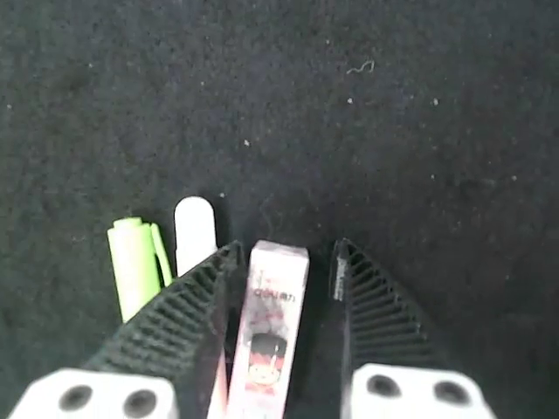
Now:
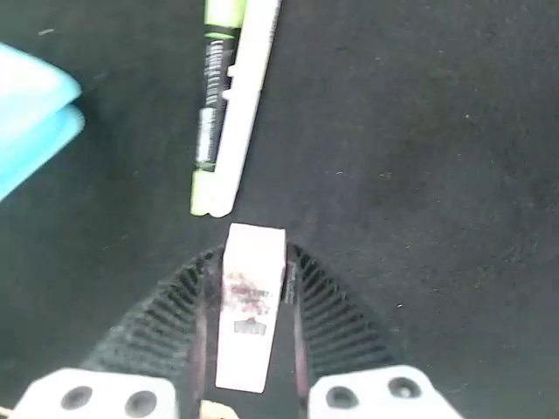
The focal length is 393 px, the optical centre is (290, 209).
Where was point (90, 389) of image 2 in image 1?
on the gripper
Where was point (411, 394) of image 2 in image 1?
on the gripper
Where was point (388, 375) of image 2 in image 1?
on the gripper
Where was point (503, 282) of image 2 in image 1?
out of view
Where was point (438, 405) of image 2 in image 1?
on the gripper
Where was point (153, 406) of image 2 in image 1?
on the gripper
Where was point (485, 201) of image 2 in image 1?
out of view
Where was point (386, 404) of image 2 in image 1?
on the gripper
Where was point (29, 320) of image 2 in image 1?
out of view
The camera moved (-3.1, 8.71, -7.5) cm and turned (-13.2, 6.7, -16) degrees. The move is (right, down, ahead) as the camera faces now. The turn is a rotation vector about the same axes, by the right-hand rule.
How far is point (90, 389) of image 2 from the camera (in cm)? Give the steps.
In image 1: it moves with the camera, so can't triangulate
Depth by eye ≈ 7.6 cm
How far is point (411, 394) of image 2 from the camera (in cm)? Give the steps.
In image 1: it moves with the camera, so can't triangulate
Depth by eye ≈ 7.8 cm
